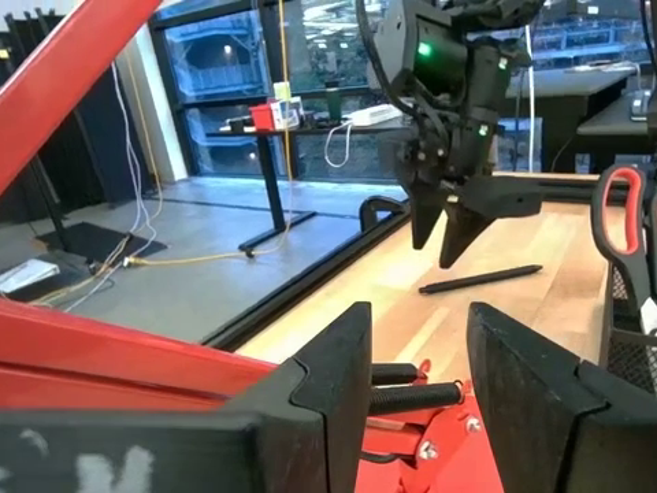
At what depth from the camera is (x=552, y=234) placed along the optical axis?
22.43 inches

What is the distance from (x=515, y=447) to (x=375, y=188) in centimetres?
377.6

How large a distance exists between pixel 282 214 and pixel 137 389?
3151 mm

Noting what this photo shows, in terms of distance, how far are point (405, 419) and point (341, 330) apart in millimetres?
129

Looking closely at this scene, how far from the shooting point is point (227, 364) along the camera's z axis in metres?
0.13

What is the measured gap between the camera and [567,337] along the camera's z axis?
0.37m

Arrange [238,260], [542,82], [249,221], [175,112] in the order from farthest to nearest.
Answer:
[175,112]
[249,221]
[238,260]
[542,82]

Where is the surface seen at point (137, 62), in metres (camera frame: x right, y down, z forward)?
(-1.875, -1.825, 4.581)

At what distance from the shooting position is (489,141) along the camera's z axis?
0.40 meters

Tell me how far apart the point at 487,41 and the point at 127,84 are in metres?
4.75

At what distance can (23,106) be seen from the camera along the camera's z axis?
8.8 centimetres

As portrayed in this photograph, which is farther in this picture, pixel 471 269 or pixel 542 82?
pixel 542 82

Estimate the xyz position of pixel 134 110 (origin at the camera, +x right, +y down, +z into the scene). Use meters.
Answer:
(-1.869, -1.326, 4.507)

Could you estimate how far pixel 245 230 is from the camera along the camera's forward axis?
3.36 metres

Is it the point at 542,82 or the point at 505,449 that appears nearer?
the point at 505,449

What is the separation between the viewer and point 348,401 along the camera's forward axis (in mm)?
71

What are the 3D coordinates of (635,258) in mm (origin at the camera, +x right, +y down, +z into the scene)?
(217, 8, 291)

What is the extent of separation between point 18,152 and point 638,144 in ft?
3.31

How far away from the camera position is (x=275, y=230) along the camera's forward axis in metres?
3.22

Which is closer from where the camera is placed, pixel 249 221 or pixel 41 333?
pixel 41 333

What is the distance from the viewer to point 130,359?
0.359ft

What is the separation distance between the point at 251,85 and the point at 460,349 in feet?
14.28

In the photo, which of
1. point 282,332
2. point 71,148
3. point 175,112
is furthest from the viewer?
point 175,112
